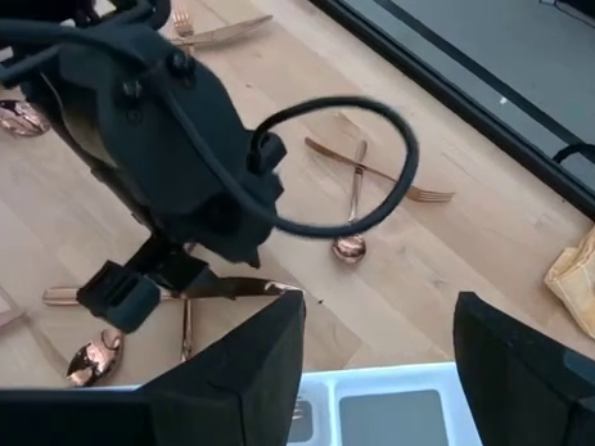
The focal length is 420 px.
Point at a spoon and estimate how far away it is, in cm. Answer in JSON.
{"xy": [94, 364], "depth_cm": 34.7}
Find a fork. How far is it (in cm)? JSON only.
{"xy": [422, 194], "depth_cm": 46.6}
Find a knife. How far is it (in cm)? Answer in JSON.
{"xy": [233, 287], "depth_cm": 39.4}
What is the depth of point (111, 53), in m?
0.16
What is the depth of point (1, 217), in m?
0.39
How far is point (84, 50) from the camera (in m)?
0.17
